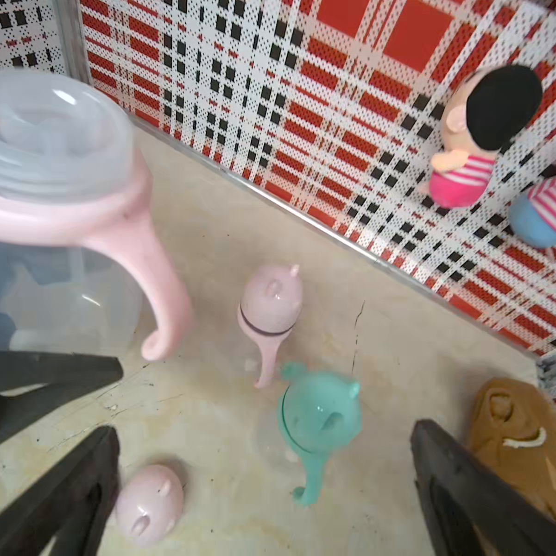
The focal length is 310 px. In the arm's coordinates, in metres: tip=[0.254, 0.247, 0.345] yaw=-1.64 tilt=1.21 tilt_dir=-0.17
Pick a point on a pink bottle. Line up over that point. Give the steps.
Pink bottle: at (152, 495)
Going straight down, the gripper lands at: (187, 537)
Offset right in the picture ≈ -0.043 m
Offset up in the picture ≈ 0.027 m
Picture right, in the arm's axes = (cos(yaw), sin(yaw)) = (cos(-1.64), sin(-1.64)) = (-0.069, -0.998)
Picture up, in the arm's axes = (-sin(yaw), cos(yaw)) = (0.998, -0.069)
Move = offset right · picture right + offset up · picture up = -0.043 · (-0.069, -0.998) + 0.027 · (0.998, -0.069) = (0.030, 0.041) m
Goal = tip + move = (0.254, 0.247) + (0.030, 0.041) = (0.284, 0.288) m
Length of the move = √(0.030² + 0.041²) = 0.051 m
Already lined up (within 0.02 m)? 0.051 ≥ 0.02, so no
